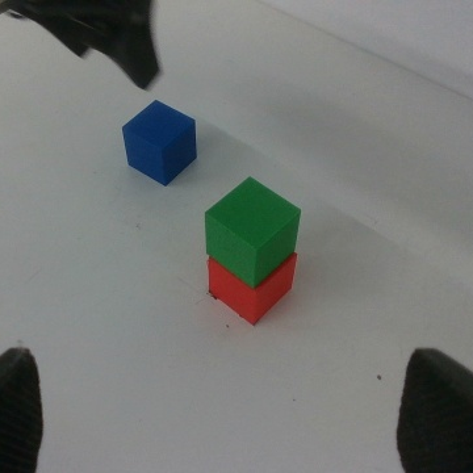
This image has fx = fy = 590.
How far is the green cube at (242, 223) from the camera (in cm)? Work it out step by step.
Actual size ≈ 6.8 cm
Edges: (217, 203), (287, 257)
Size in pixels = √((287 - 217)² + (257 - 203)²) = 88 px
Distance = focal length × actual size / size in pixels = 590 × 6.8 / 88 = 45.6 cm
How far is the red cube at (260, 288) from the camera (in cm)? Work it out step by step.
Actual size ≈ 6.6 cm
Edges: (210, 292), (290, 287)
Size in pixels = √((290 - 210)² + (292 - 287)²) = 80 px
Distance = focal length × actual size / size in pixels = 590 × 6.6 / 80 = 48.7 cm
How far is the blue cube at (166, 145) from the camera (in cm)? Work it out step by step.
Actual size ≈ 7.3 cm
Edges: (128, 123), (192, 160)
Size in pixels = √((192 - 128)² + (160 - 123)²) = 74 px
Distance = focal length × actual size / size in pixels = 590 × 7.3 / 74 = 58.2 cm
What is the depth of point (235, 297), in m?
0.474
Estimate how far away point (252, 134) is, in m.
0.627
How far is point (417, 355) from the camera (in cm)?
11.2
